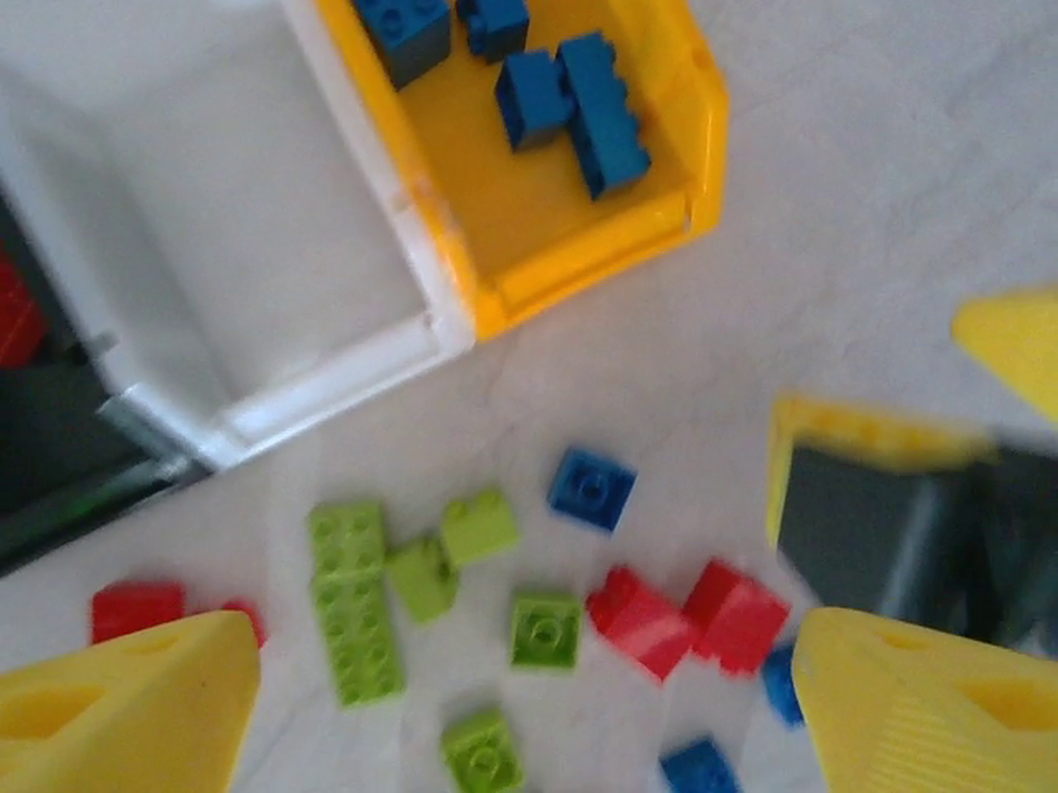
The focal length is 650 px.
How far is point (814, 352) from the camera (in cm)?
32.5
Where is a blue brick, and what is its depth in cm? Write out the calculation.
Position in the image: (589, 491)
Endpoints: (555, 475), (626, 502)
Span in the image = √((626 − 555)² + (502 − 475)²) = 76 px
Real span ≈ 3.6 cm
Distance = focal length × real span / span in the image = 650 × 3.6 / 76 = 30.8 cm
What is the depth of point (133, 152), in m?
0.29
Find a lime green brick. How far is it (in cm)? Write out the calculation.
Position in the image: (480, 527)
Endpoints: (443, 540), (513, 512)
Span in the image = √((513 − 443)² + (540 − 512)²) = 75 px
Real span ≈ 3.3 cm
Distance = focal length × real span / span in the image = 650 × 3.3 / 75 = 28.6 cm
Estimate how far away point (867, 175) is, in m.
0.32
